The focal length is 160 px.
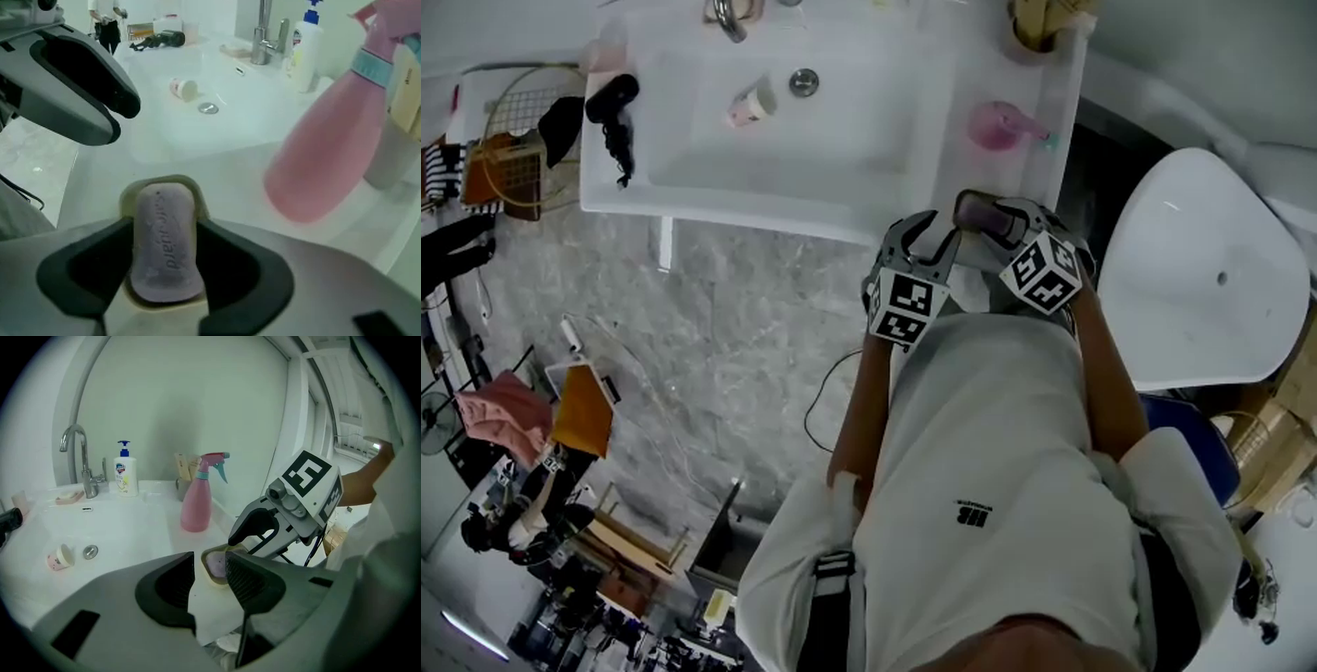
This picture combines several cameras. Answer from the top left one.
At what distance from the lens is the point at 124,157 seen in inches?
7.15

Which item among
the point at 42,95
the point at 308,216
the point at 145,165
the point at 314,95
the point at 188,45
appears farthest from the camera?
the point at 188,45

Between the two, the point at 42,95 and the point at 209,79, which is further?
the point at 209,79

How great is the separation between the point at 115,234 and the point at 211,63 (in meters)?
0.698

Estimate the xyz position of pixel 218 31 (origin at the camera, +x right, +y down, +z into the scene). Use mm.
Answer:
(90, -716, 708)

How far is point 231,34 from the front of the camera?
0.620 meters

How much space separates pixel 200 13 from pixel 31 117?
129.3 cm

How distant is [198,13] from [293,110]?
112.9cm

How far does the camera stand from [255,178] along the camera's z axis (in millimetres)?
203

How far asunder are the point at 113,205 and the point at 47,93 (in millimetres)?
116

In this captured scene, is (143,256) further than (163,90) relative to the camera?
No

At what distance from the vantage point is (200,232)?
0.098 metres

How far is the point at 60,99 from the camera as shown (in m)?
0.057

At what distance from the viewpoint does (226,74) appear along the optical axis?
1.744 ft

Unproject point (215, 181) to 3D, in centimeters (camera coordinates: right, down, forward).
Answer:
(0.5, 1.5, 19.1)

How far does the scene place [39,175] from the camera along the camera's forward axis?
87.1 centimetres

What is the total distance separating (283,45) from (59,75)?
520 millimetres

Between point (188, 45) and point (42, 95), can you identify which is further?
point (188, 45)

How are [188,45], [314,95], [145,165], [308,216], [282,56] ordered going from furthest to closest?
[188,45] → [282,56] → [314,95] → [145,165] → [308,216]

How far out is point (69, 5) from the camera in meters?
1.621

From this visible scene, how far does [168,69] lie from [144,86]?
16.9cm

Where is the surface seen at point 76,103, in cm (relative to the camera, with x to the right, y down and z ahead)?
(-7.3, -3.4, 6.6)

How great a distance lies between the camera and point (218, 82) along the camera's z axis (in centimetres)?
58.1
